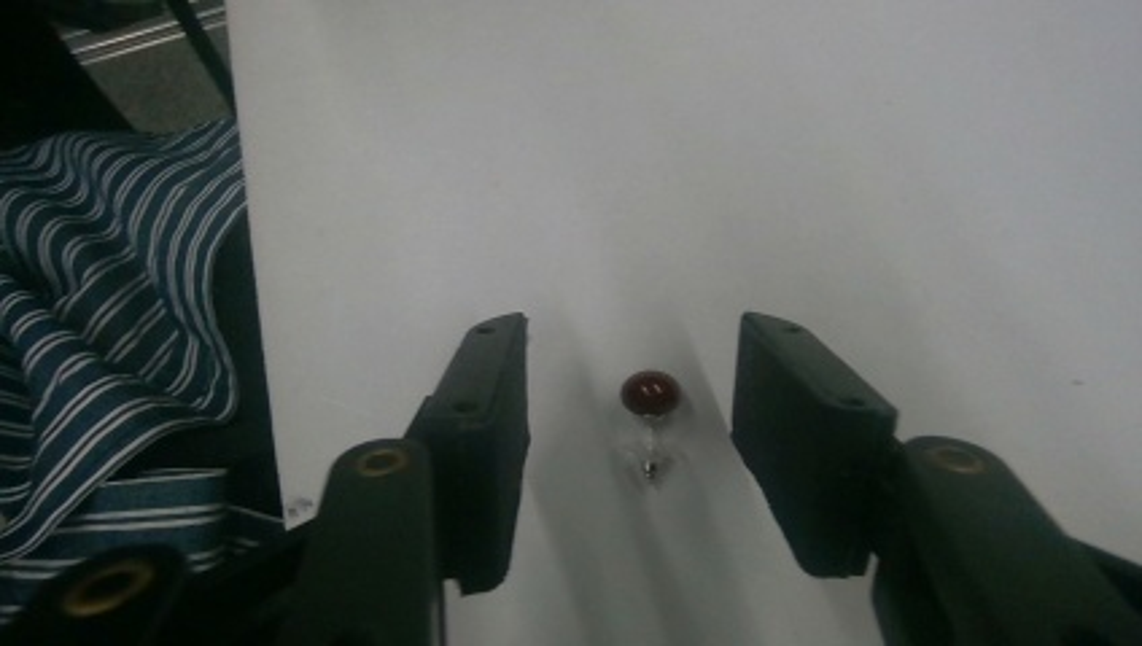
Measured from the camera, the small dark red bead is 11.1 cm away.
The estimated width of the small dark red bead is 1.1 cm.
